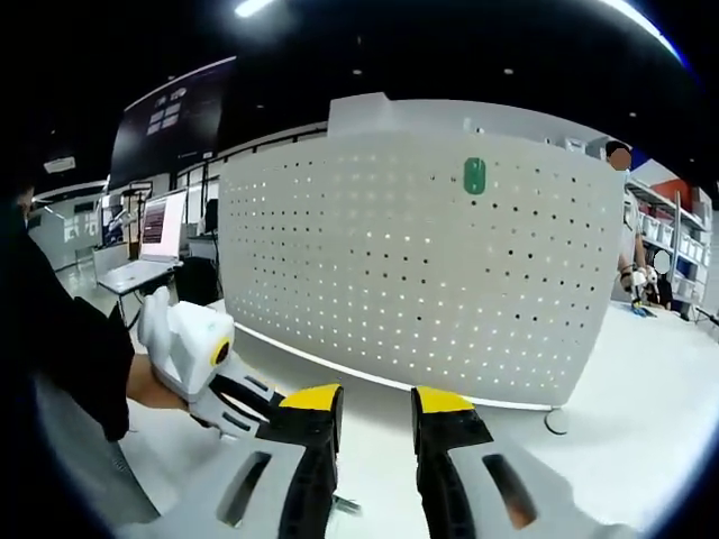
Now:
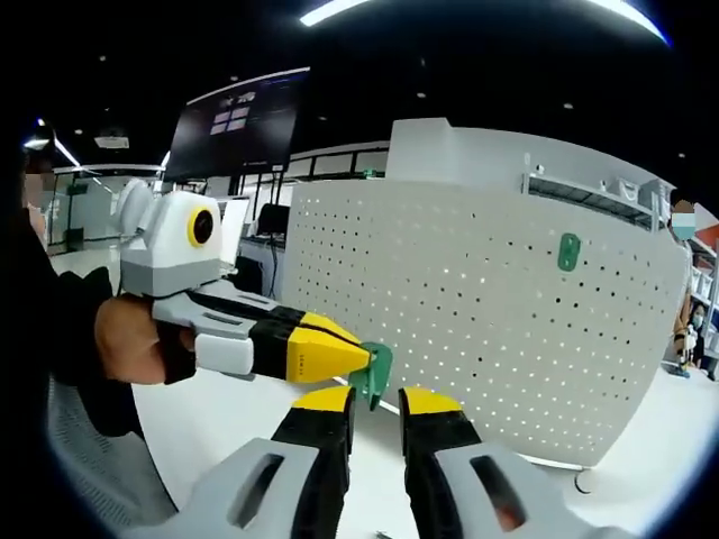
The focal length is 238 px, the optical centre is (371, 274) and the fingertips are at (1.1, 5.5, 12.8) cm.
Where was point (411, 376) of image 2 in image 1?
[370, 349]
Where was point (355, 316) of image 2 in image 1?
[305, 296]
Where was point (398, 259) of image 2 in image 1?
[338, 228]
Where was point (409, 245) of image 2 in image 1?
[345, 208]
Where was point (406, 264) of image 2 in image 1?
[347, 233]
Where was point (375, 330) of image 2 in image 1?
[327, 308]
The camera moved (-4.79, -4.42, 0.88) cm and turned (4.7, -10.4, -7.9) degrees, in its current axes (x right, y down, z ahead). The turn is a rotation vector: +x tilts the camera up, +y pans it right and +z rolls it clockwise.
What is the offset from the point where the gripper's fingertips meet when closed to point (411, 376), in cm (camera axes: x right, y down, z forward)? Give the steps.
Match in image 1: (370, 349)
Lens distortion: too large to triangulate
Depth ≈ 33.8 cm
Right of the camera ≈ 6.1 cm
Down from the camera ≈ 15.7 cm
From the fingertips = (right, down, depth) - fingertips = (6.1, 15.7, 33.8) - (1.1, 5.5, 12.8) = (5.0, 10.2, 21.0) cm
Is that point where the fingertips would close? no
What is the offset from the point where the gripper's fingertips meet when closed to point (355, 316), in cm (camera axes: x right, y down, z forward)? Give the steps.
Match in image 1: (305, 296)
Lens distortion: small
With the camera's turn undone = (305, 296) rotated by (-4.7, 10.4, 7.9) degrees = (346, 309)
Parallax in x = 346 - 355 = -9 px, too small to triangulate
Depth ≈ 39.1 cm
Right of the camera = (x - centre x) × depth / focal length = (355 - 371) × 39.1 / 238 = -2.6 cm
Down from the camera = (y - centre y) × depth / focal length = (316 - 274) × 39.1 / 238 = 6.9 cm
From the fingertips = (right, down, depth) - fingertips = (-2.6, 6.9, 39.1) - (1.1, 5.5, 12.8) = (-3.7, 1.4, 26.3) cm
Is that point where the fingertips would close? no
